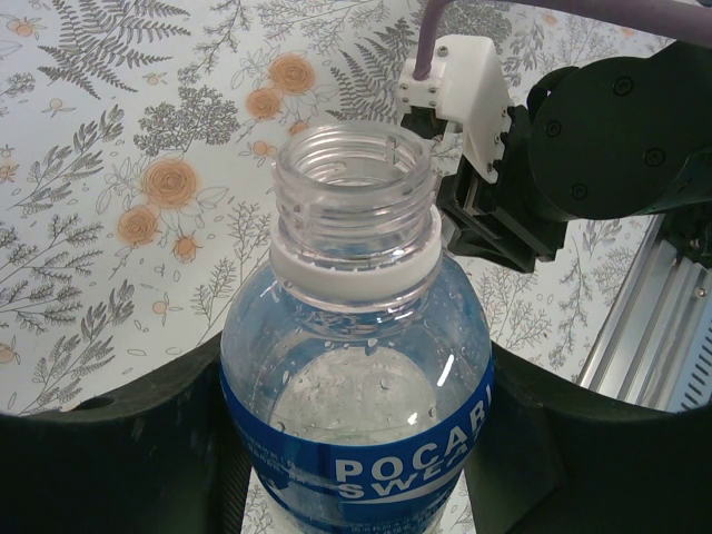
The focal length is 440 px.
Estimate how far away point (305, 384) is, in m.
0.090
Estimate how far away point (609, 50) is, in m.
0.499
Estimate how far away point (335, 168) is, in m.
0.094
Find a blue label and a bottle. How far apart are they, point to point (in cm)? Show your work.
Blue label: at (384, 488), depth ≈ 8.8 cm
Bottle: at (357, 373), depth ≈ 9.0 cm
Difference in the image plane ≈ 2.4 cm
Depth difference = 9.0 - 8.8 = 0.2 cm
Total distance = √(difference in the image plane² + depth difference²) = √(2.4² + 0.2²) = 2.4 cm
